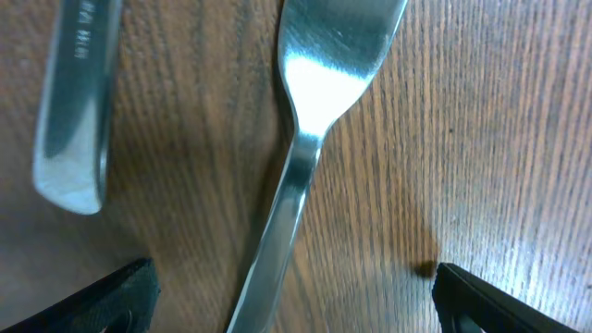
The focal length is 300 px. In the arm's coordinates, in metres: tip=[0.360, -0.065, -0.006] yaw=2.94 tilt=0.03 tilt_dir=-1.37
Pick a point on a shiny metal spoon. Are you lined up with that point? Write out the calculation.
Shiny metal spoon: pixel (336, 31)
Spot straight below the gripper: (292, 268)
Offset right in the picture ≈ 0.010 m
Offset up in the picture ≈ 0.070 m
Picture right, in the arm's axes = (cos(yaw), sin(yaw)) = (cos(2.94), sin(2.94)) = (-0.980, 0.200)
Picture up, in the arm's axes = (-sin(yaw), cos(yaw)) = (-0.200, -0.980)
Move = offset right × picture right + offset up × picture up = 0.010 × (-0.980, 0.200) + 0.070 × (-0.200, -0.980) = (-0.024, -0.067) m
Target = tip + move = (0.360, -0.065) + (-0.024, -0.067) = (0.336, -0.132) m
Distance to move = √((-0.024)² + (-0.067)²) = 0.071 m
Lined up (within 0.02 m)? 0.071 ≥ 0.02, so no
